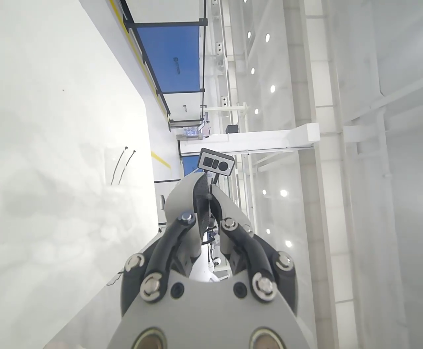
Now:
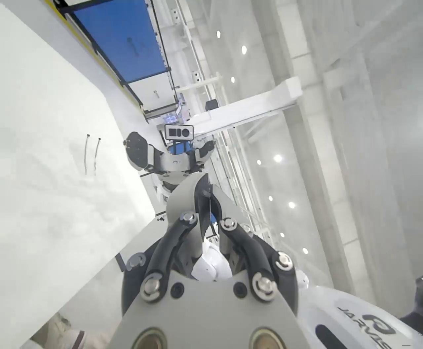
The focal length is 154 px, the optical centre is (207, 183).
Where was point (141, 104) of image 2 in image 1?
[169, 113]
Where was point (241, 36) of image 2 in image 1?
[272, 77]
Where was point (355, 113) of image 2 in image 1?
[369, 170]
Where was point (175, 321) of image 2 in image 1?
on the gripper
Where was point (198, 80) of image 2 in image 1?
[225, 104]
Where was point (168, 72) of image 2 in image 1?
[201, 93]
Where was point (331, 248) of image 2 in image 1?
[321, 300]
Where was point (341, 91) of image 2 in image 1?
[358, 146]
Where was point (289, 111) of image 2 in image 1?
[304, 152]
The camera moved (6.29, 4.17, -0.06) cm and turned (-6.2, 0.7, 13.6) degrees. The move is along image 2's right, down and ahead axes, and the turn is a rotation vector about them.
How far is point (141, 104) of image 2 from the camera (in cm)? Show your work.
Match in image 1: (169, 113)
Lens distortion: small
Without the rotation = (169, 113) rotated by (6.2, -0.7, -13.6) degrees = (147, 104)
Parallax in x = 147 - 141 = 6 px, too small to triangulate
Depth by eye ≈ 339.0 cm
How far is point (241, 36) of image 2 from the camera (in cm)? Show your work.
Match in image 1: (272, 77)
Lens distortion: too large to triangulate
Depth by eye ≈ 308.9 cm
